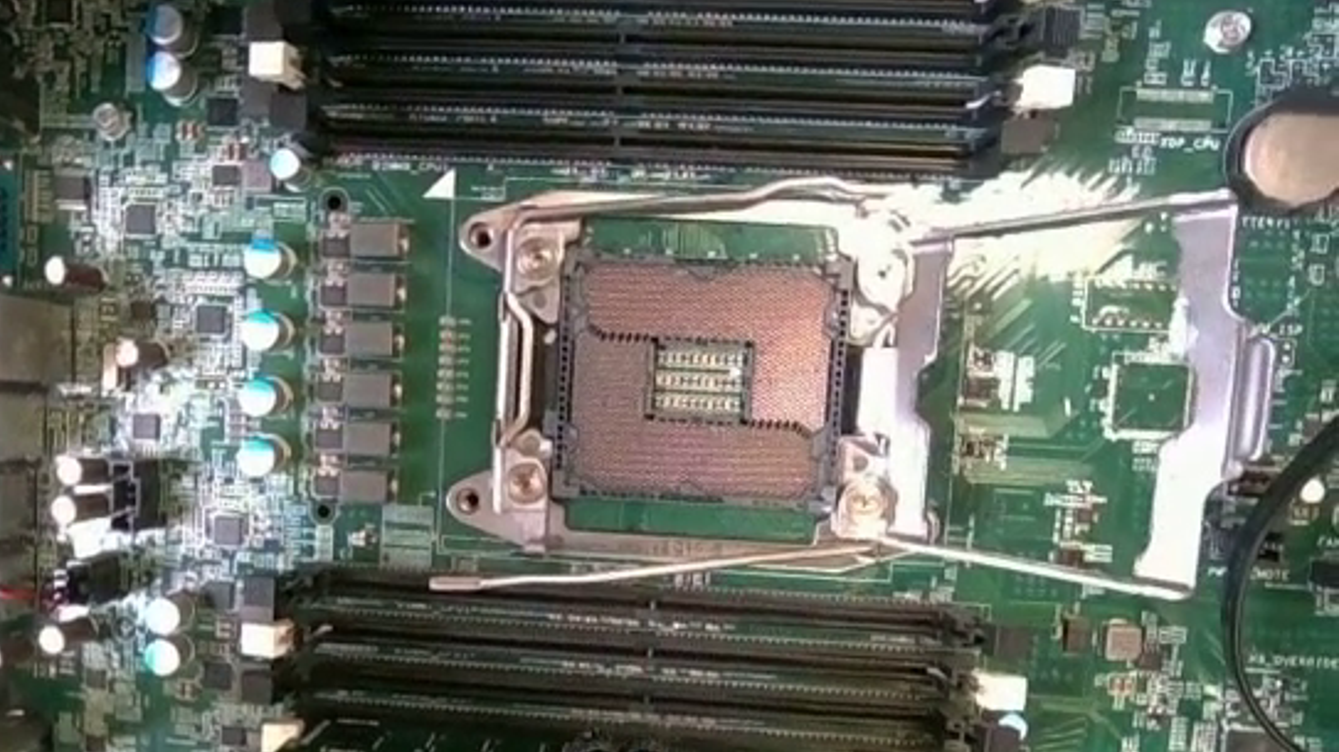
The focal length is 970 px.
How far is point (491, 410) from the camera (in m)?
0.207
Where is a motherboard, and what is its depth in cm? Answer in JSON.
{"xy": [1142, 708], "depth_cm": 20.2}
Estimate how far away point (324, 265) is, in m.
0.207
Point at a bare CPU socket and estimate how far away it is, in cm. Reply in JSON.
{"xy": [699, 376], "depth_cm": 20.2}
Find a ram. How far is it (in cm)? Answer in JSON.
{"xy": [501, 740], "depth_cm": 20.4}
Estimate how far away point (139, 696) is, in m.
0.220
